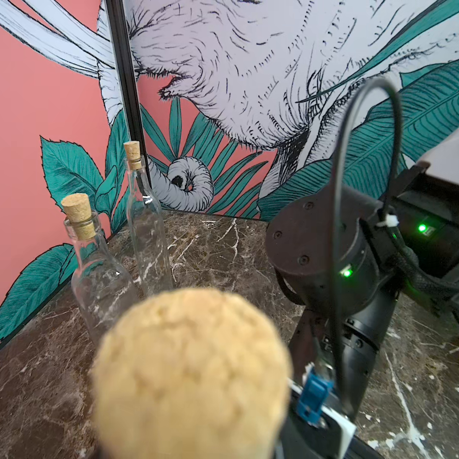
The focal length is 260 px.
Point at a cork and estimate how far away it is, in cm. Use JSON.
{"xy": [131, 145], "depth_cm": 36.0}
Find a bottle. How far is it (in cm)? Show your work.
Location: (144, 206)
Opposite edges: (127, 221), (161, 215)
Size in pixels = √((161 − 127)² + (221 − 215)²) = 35 px
Physical size ≈ 5.3 cm
Distance from the camera = focal length × physical size / size in pixels = 260 × 5.3 / 35 = 39.4 cm
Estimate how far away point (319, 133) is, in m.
0.623
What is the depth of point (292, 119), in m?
0.630
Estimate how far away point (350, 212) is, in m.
0.152
